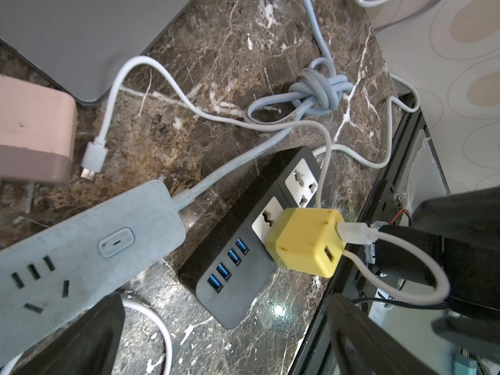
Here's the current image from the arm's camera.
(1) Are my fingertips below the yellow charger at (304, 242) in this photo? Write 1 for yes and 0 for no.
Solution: 1
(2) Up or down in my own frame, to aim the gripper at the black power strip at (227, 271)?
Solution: down
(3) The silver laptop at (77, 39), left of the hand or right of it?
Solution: left
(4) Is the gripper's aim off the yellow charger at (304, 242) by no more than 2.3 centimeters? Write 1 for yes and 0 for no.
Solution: 0
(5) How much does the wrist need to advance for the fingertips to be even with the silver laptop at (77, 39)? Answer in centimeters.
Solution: about 8.5 centimeters
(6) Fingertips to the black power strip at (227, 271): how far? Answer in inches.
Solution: about 2.2 inches
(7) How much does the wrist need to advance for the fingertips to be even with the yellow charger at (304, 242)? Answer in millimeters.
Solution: about 46 millimeters
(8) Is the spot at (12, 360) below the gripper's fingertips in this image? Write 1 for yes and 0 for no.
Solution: 1
